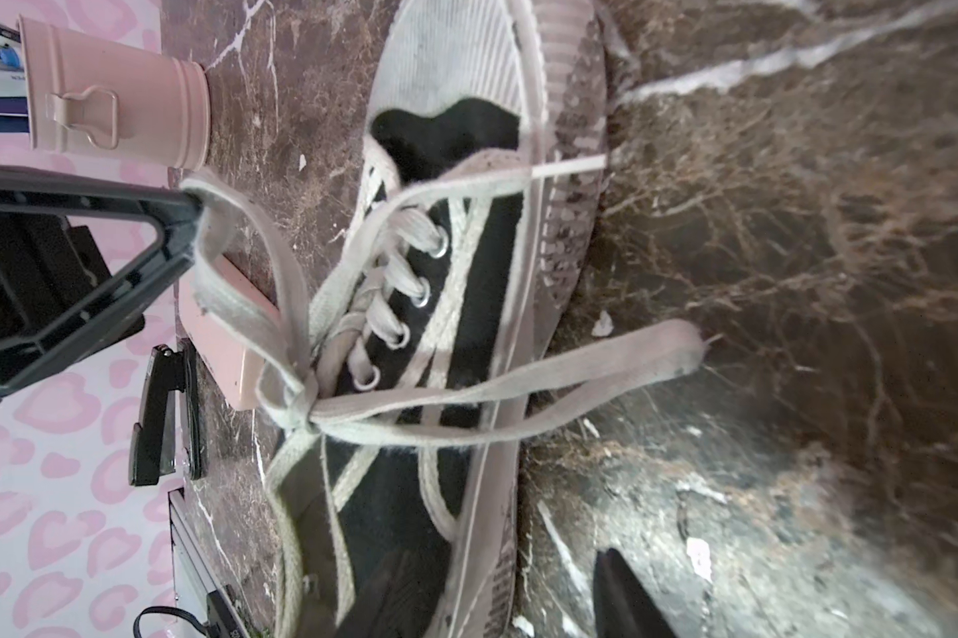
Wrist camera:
1. To move the pink case at x=235, y=364 closer to the middle of the picture, which way would it have to go, left or right?
Right
2. If the gripper is at the image centre, which way, left or right, must it move in the image to reach the pink case at x=235, y=364?
Left
